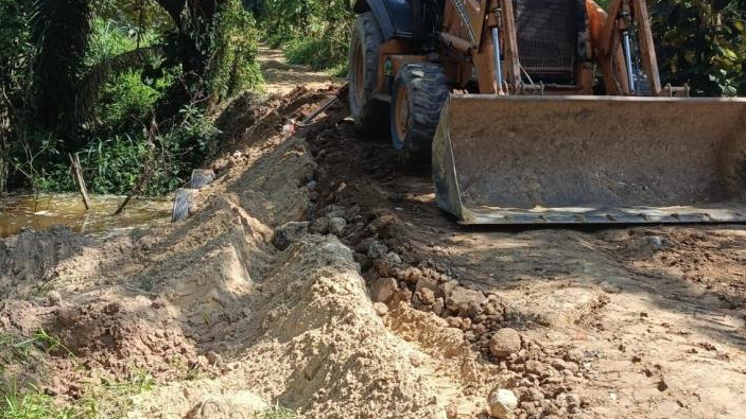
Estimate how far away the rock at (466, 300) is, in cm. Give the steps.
Edges: (446, 301), (486, 301)
Physical size ≈ 19.6 cm
Apparent size = 486 - 446 = 40 px
Focal length ≈ 920 px
Depth = focal length × physical size / apparent size = 920 × 19.6 / 40 = 450.8 cm
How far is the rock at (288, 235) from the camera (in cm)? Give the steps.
Edges: (273, 245), (307, 221)
Physical size ≈ 28.6 cm
Apparent size = √((307 - 273)² + (245 - 221)²) = 42 px
Depth = focal length × physical size / apparent size = 920 × 28.6 / 42 = 626.5 cm
